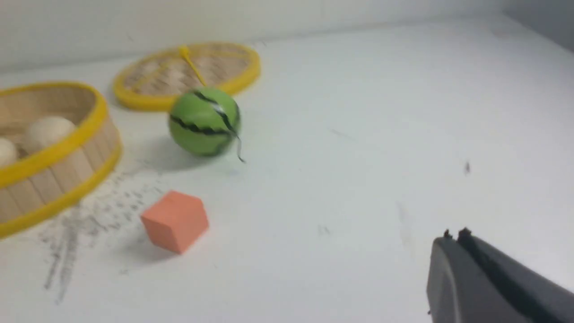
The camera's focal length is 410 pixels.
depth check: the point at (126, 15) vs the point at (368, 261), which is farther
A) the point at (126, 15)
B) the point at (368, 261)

A) the point at (126, 15)

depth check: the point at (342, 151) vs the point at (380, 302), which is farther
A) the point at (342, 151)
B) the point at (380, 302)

A) the point at (342, 151)

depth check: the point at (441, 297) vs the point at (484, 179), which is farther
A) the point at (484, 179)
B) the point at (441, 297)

A) the point at (484, 179)

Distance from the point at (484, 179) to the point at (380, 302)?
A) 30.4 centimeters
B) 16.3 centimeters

B) 16.3 centimeters

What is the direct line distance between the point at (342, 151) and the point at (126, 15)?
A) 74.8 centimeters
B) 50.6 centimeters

B) 50.6 centimeters

